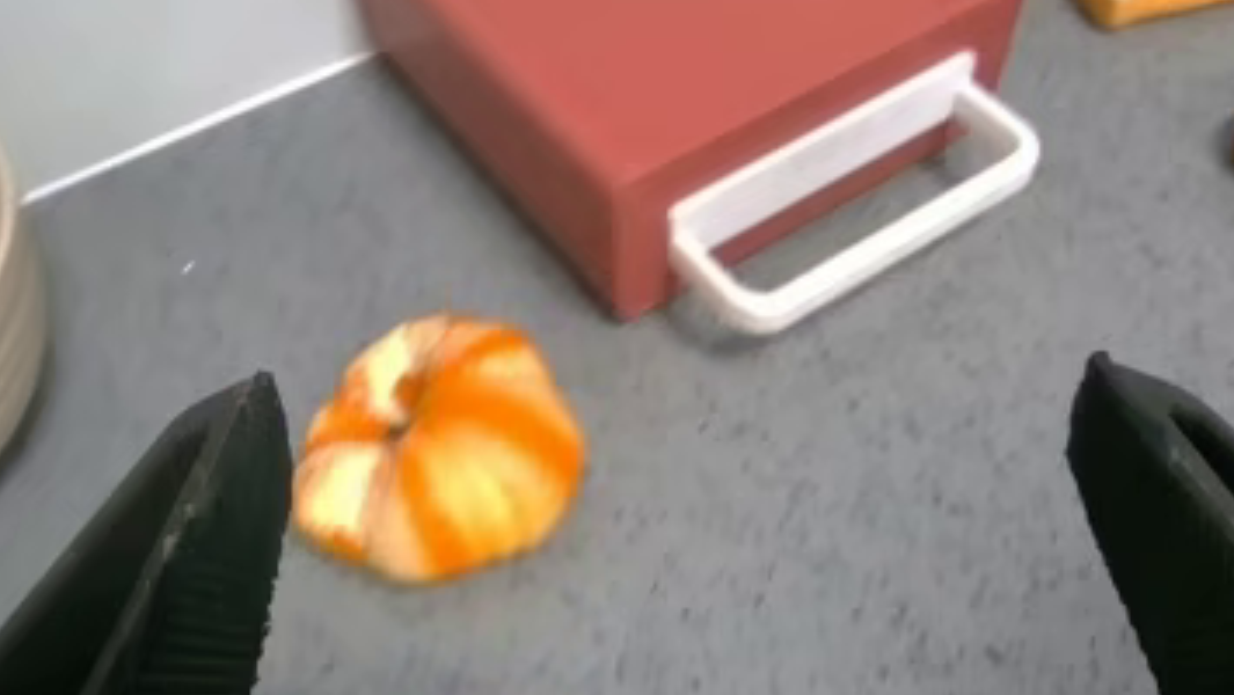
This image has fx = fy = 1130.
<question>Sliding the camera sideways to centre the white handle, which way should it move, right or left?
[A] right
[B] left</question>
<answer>[A]</answer>
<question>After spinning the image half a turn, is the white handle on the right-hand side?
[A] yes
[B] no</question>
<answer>[B]</answer>
